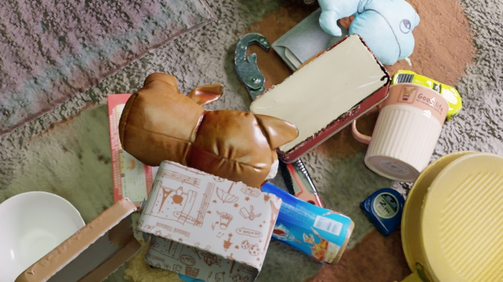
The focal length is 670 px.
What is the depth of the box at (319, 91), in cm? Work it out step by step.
Edges: (277, 154), (389, 75)
True span ≈ 17.0 cm
Apparent span = sqrt((389 - 277)^2 + (154 - 75)^2) = 137 px
Distance = focal length * true span / apparent span = 670 * 17.0 / 137 = 83.1 cm
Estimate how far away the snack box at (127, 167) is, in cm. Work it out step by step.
Edges: (129, 94), (137, 205)
True span ≈ 14.2 cm
Apparent span = sqrt((137 - 129)^2 + (205 - 94)^2) = 111 px
Distance = focal length * true span / apparent span = 670 * 14.2 / 111 = 85.7 cm
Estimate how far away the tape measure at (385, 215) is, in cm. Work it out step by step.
Edges: (372, 193), (399, 225)
True span ≈ 5.5 cm
Apparent span = sqrt((399 - 372)^2 + (225 - 193)^2) = 42 px
Distance = focal length * true span / apparent span = 670 * 5.5 / 42 = 87.7 cm
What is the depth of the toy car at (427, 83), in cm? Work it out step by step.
Edges: (398, 70), (460, 110)
True span ≈ 10.2 cm
Apparent span = sqrt((460 - 398)^2 + (110 - 70)^2) = 74 px
Distance = focal length * true span / apparent span = 670 * 10.2 / 74 = 92.4 cm
